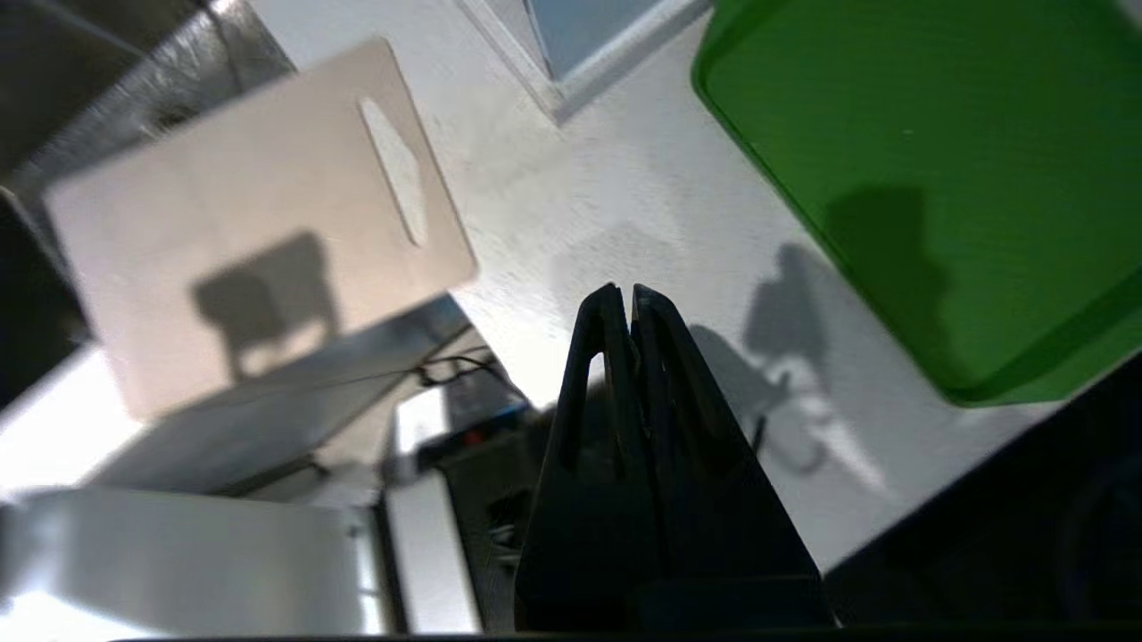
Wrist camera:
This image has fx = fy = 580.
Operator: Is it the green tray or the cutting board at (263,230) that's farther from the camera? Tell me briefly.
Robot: Farther: the cutting board
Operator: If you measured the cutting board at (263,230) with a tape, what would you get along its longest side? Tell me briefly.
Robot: I'd guess 389 mm.
